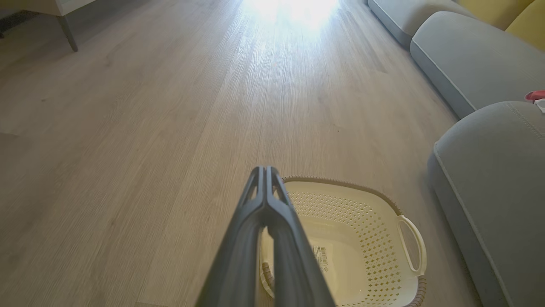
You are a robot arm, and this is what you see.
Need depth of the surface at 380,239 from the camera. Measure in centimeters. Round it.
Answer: Around 46 cm
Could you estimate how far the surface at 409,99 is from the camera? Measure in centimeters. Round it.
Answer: Around 110 cm
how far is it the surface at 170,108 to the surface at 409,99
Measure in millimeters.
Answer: Around 1164 mm
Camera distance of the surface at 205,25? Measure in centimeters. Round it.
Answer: Around 117 cm
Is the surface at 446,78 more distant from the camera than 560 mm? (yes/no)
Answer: Yes
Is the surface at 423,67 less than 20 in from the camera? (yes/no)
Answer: No
